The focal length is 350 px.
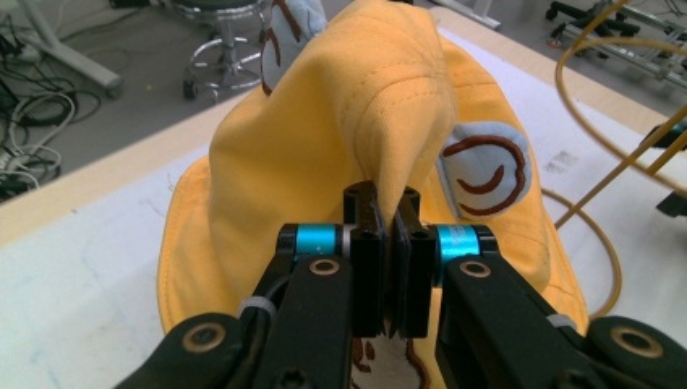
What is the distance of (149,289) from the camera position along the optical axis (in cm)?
29.9

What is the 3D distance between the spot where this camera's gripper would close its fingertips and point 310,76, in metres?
0.05

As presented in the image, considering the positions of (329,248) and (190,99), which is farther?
(190,99)

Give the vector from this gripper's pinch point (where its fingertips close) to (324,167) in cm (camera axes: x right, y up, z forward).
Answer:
(-1.7, 1.8, 3.1)

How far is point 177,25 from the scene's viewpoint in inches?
66.81

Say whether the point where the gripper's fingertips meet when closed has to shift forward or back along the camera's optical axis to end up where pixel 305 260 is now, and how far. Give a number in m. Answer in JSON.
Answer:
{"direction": "back", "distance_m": 0.039}

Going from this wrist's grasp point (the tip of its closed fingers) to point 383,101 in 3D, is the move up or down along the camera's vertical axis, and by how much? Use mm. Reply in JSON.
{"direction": "up", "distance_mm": 34}

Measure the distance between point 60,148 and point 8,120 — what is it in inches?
9.12

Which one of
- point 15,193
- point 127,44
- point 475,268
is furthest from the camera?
point 127,44

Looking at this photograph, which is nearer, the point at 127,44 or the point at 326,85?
the point at 326,85

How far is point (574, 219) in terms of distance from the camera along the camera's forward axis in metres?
0.38

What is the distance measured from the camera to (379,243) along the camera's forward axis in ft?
0.27

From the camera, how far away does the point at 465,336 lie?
0.06 meters

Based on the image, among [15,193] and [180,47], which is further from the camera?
[180,47]

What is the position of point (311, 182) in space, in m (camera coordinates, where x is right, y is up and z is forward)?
(-0.014, 0.005, 0.151)

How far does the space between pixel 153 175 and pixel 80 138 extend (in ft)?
3.71

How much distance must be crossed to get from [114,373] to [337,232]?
27.3 centimetres

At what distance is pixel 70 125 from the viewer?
1.25 m

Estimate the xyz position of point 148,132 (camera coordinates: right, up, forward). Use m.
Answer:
(-0.706, 0.226, 1.264)

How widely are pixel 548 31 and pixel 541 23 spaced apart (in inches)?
3.64

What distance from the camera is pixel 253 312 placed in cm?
6.4

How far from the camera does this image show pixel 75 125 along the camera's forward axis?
1.26 m

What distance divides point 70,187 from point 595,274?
0.55 m

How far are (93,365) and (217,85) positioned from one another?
3.950 feet

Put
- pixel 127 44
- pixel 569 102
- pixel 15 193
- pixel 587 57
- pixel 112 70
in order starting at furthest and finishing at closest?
pixel 587 57 → pixel 127 44 → pixel 112 70 → pixel 15 193 → pixel 569 102

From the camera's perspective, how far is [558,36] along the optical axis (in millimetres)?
1970

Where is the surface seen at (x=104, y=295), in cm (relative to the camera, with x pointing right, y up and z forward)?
(-20.1, -8.5, 29.4)
